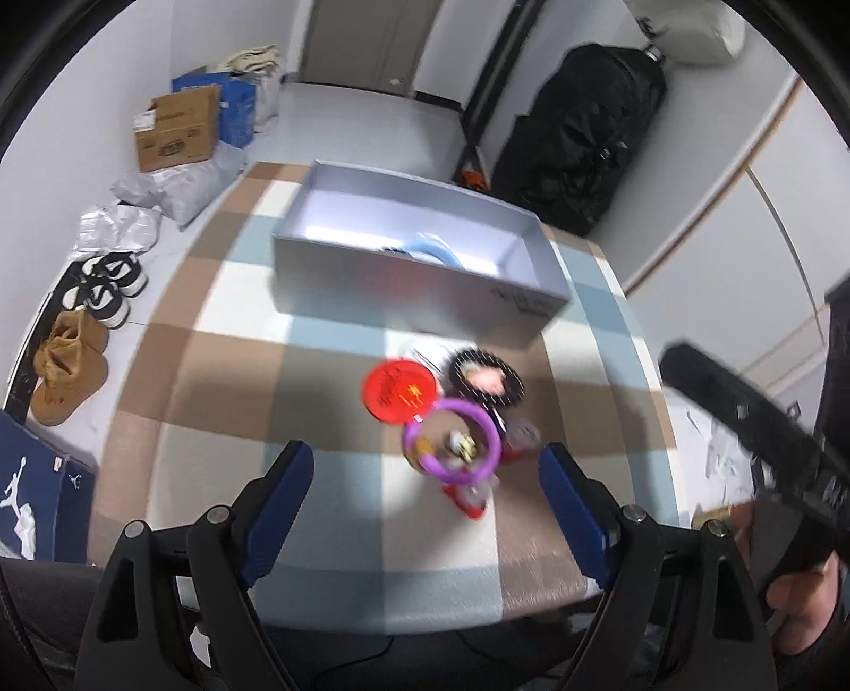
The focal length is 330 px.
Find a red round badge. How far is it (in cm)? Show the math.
Pixel: (399, 389)
Edge pixels: (366, 407), (431, 373)
Apparent size = √((431 − 366)² + (407 − 373)²) = 73 px
Actual size ≈ 4.3 cm
Depth = focal length × actual size ÷ apparent size = 330 × 4.3 ÷ 73 = 19.4 cm
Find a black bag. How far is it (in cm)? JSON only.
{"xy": [564, 157], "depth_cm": 41.3}
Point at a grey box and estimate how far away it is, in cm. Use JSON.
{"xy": [346, 212], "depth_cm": 23.5}
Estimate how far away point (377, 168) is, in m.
1.11
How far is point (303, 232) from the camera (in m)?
0.22
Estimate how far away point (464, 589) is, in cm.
14.2
